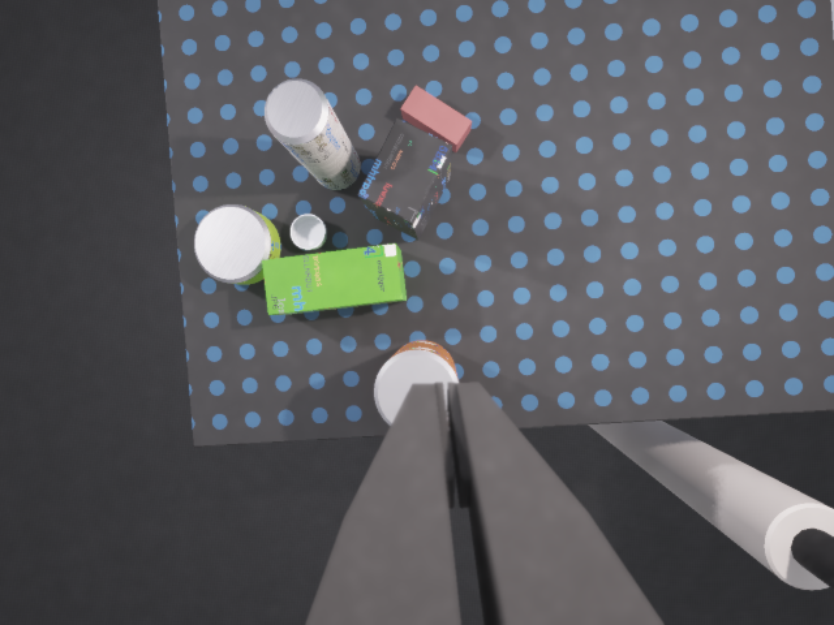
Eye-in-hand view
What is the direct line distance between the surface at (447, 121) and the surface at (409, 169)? 11 centimeters
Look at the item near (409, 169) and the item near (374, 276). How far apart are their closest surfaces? 2 centimeters
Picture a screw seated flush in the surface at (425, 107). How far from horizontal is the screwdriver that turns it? 90°
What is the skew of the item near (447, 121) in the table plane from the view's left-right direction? 34°
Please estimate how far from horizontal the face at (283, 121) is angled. 0°
